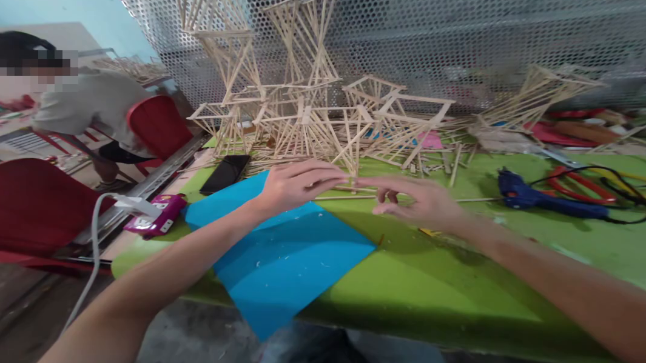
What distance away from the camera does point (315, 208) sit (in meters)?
0.352

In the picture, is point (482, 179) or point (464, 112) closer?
point (482, 179)

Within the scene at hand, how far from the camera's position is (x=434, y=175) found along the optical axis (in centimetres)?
43.1

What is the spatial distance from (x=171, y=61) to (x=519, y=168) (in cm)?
89.3

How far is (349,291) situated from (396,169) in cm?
32.2

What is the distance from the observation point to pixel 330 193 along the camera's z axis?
1.274 ft

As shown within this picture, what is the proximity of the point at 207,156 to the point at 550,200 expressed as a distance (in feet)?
2.304

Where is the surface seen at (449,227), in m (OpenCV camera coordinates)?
(0.154, 0.076, 0.261)

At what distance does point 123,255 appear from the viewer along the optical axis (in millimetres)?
278

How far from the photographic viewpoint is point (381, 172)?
44.1 centimetres

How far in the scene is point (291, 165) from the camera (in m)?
0.243

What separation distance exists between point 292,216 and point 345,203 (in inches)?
4.06

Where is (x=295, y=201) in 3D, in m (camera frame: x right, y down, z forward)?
(-0.038, 0.036, 0.253)

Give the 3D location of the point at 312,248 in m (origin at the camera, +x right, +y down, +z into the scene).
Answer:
(-0.017, 0.136, 0.292)

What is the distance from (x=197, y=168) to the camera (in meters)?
0.461

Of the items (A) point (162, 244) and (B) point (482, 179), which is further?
(B) point (482, 179)

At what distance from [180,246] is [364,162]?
16.08 inches

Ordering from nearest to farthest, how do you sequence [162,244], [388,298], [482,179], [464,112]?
[388,298]
[162,244]
[482,179]
[464,112]

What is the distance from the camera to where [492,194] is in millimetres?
397

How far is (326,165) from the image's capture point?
0.245m

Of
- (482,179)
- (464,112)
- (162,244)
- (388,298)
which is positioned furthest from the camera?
(464,112)

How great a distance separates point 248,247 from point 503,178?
1.573 feet
